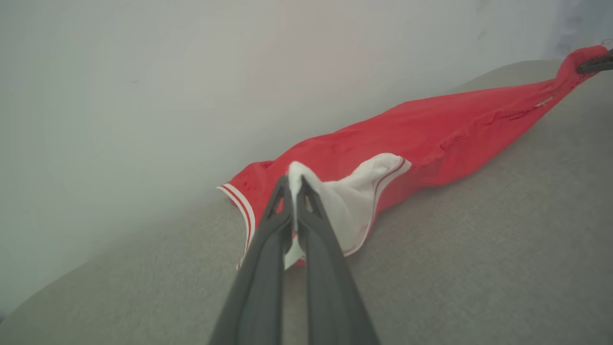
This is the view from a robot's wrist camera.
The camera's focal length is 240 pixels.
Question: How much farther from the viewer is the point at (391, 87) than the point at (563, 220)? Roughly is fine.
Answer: Approximately 343 millimeters.

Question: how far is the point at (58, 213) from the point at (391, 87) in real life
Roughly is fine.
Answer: Approximately 752 millimeters.

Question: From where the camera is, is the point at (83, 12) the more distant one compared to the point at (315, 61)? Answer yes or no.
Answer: No.

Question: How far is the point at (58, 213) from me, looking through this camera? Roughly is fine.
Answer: Approximately 432 millimeters.

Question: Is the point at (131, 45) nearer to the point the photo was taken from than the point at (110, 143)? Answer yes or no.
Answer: Yes.

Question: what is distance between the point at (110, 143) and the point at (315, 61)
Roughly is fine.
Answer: Approximately 407 millimeters.

